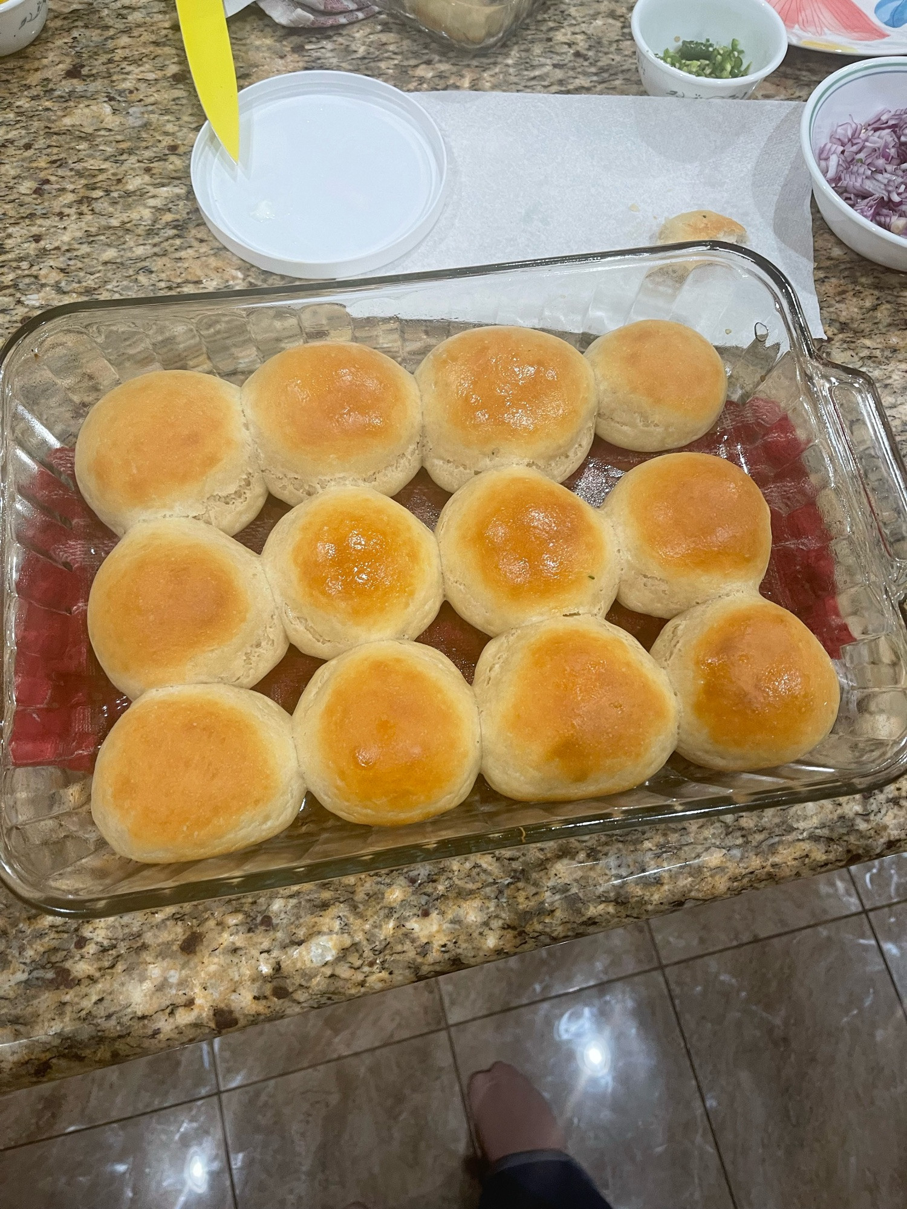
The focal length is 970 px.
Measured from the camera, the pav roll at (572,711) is 36.7 cm away.
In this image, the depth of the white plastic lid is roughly 50.5 cm.
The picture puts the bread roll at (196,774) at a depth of 35.1 cm.
